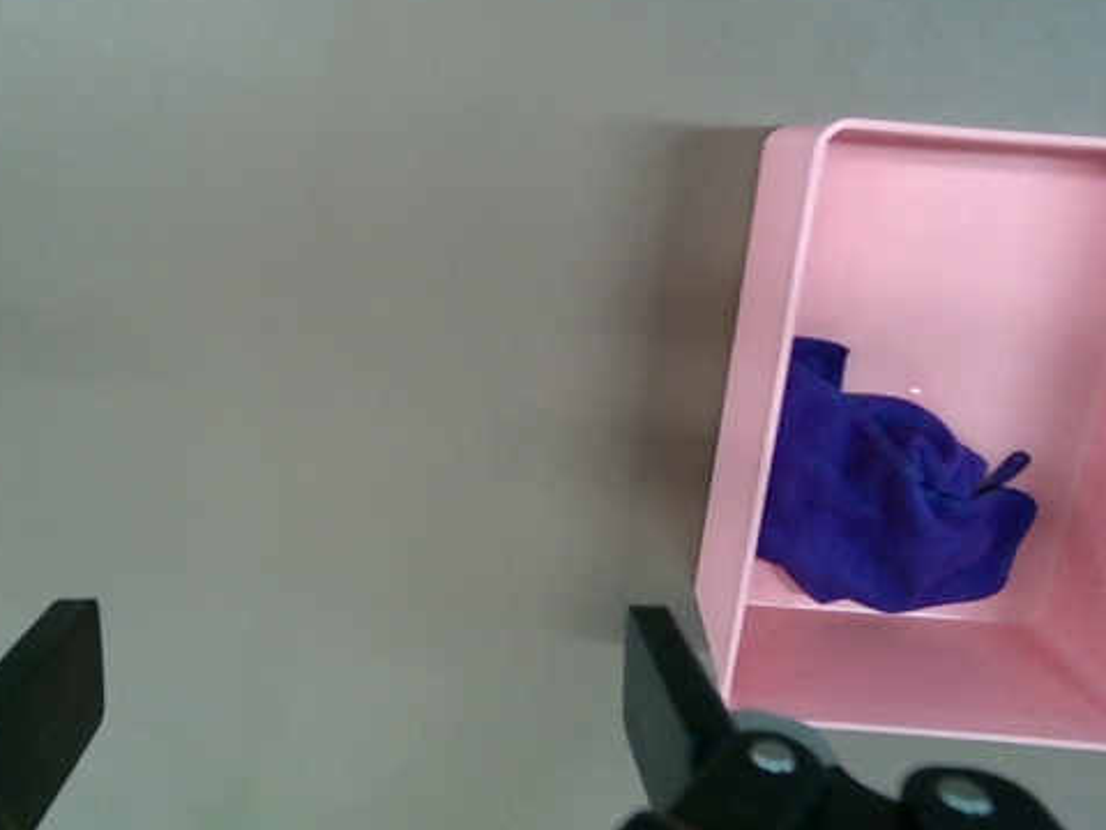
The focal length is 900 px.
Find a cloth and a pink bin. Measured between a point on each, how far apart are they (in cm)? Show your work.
Cloth: at (885, 501), depth ≈ 51.9 cm
Pink bin: at (768, 367), depth ≈ 45.8 cm
Gap across the image ≈ 12.5 cm
Depth gap = 51.9 − 45.8 = 6.1 cm
Distance = √(gap across the image² + depth gap²) = √(12.5² + 6.1²) = 13.9 cm
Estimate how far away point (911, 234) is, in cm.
51.0
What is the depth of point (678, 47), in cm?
49.0
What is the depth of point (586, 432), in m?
0.55
